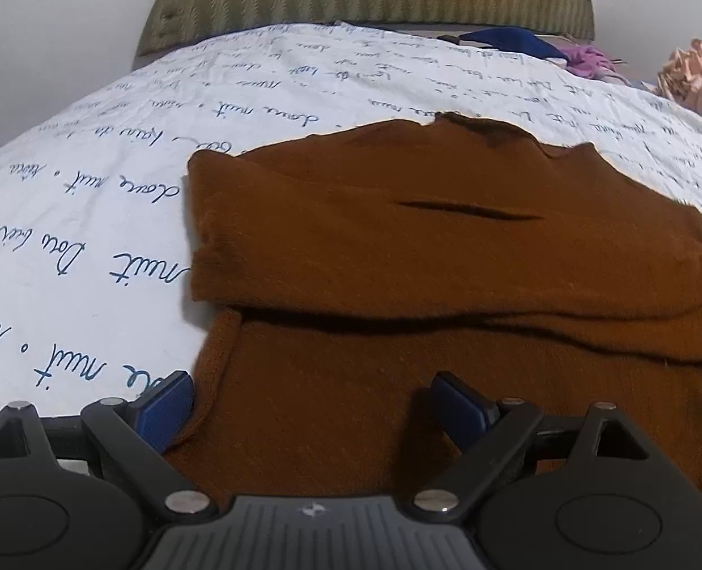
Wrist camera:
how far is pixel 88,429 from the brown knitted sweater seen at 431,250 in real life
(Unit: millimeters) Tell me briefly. Roughly 172 mm.
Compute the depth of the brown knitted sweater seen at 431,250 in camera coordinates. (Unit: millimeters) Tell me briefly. 209 mm from the camera.
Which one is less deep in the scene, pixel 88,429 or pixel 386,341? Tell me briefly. Pixel 88,429 is in front.
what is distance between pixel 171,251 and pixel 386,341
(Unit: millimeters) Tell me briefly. It's about 123 mm.
